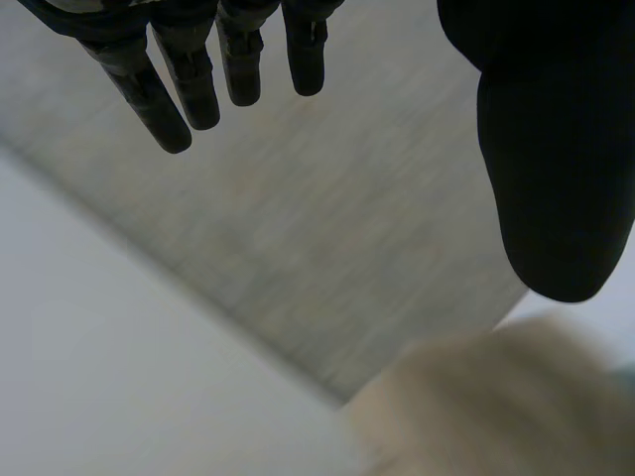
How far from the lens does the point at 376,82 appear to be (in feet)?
1.697

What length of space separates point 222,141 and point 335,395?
408 mm

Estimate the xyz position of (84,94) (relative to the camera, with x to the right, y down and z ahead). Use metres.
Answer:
(-0.326, -0.205, 0.540)

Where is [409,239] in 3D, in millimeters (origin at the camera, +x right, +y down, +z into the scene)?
(127, -3, 547)

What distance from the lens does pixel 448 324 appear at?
0.563m

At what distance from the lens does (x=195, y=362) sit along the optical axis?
0.563 m

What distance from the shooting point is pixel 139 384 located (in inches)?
21.61

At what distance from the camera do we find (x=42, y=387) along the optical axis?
52.8 cm

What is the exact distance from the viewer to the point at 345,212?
0.546 metres

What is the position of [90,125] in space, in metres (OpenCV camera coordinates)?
(-0.321, -0.164, 0.546)

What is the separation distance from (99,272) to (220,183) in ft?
0.710

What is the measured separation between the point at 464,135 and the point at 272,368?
0.430 meters

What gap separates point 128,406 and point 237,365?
0.522ft

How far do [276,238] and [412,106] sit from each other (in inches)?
10.17

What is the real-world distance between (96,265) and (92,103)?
228mm

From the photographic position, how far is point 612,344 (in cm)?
36.9

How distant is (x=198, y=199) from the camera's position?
552 millimetres

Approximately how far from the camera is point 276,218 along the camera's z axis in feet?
1.809
